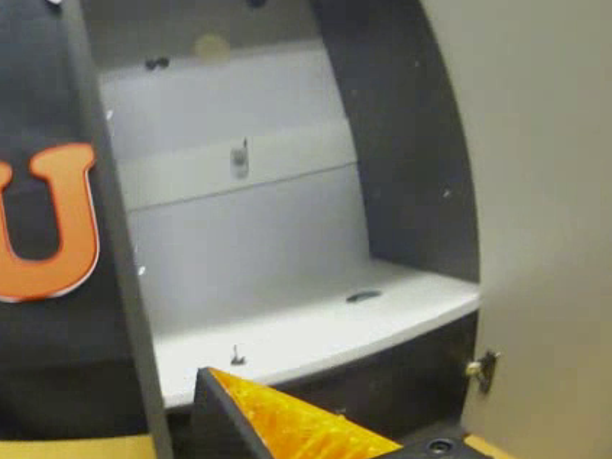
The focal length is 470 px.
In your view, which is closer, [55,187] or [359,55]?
[359,55]

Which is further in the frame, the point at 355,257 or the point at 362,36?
the point at 355,257

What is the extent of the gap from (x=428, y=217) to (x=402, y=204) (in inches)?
2.21

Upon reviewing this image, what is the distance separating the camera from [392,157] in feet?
1.930

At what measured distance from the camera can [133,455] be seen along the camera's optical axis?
681 mm

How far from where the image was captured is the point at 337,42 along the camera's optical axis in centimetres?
61.4

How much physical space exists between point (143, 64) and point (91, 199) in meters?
0.281

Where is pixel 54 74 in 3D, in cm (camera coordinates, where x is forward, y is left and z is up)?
(67.4, 42.2, 31.1)

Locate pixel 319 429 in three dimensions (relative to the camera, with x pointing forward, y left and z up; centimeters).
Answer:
(11.9, -0.9, -6.1)

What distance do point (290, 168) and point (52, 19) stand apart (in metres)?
0.541

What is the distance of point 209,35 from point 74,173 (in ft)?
1.119

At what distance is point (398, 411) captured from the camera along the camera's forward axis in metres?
0.563

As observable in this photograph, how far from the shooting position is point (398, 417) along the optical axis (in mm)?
551

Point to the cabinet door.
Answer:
[576,128]

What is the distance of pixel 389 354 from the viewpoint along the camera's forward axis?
435mm

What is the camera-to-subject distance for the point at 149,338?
31.1cm

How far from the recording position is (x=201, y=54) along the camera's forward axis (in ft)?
1.913
